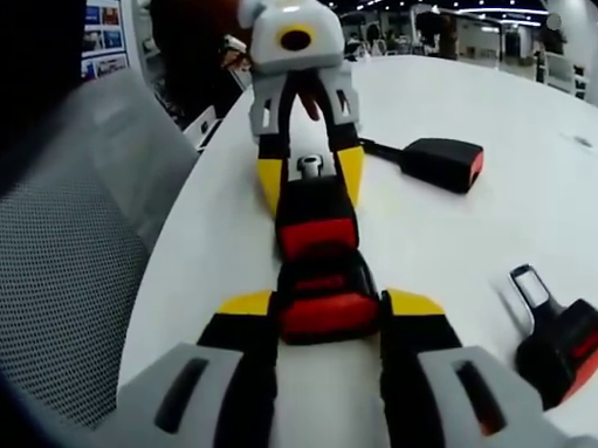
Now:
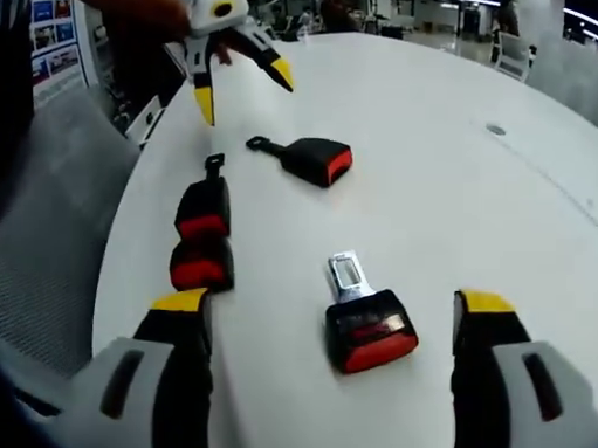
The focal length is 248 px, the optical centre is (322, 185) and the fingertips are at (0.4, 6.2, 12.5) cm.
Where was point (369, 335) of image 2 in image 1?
[586, 351]
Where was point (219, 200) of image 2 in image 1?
[339, 204]
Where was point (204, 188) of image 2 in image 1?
[312, 188]
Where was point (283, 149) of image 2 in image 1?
[399, 151]
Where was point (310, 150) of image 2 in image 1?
[439, 151]
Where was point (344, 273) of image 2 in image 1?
[532, 288]
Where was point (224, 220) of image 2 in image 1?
[353, 227]
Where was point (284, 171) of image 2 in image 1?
[405, 174]
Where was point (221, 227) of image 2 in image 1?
[352, 235]
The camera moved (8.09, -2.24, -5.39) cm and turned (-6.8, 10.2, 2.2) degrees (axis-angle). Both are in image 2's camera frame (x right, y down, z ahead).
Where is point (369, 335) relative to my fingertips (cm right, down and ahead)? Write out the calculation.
Same point in image 1: (586, 351)
Lens distortion: too large to triangulate
Depth ≈ 11.7 cm
Right of the camera ≈ 2.6 cm
Down from the camera ≈ 8.3 cm
From the fingertips = (right, down, depth) − fingertips = (2.6, 8.3, 11.7) − (0.4, 6.2, 12.5) = (2.2, 2.1, -0.8) cm
Is that point where the fingertips would close? no
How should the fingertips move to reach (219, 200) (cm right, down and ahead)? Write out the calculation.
Same point in image 1: (339, 204)
Lens distortion: too large to triangulate
Depth ≈ 21.5 cm
Right of the camera ≈ -9.5 cm
Down from the camera ≈ 1.4 cm
From the fingertips = (right, down, depth) − fingertips = (-9.5, 1.4, 21.5) − (0.4, 6.2, 12.5) = (-9.9, -4.8, 9.0) cm
Is that point where the fingertips would close? no
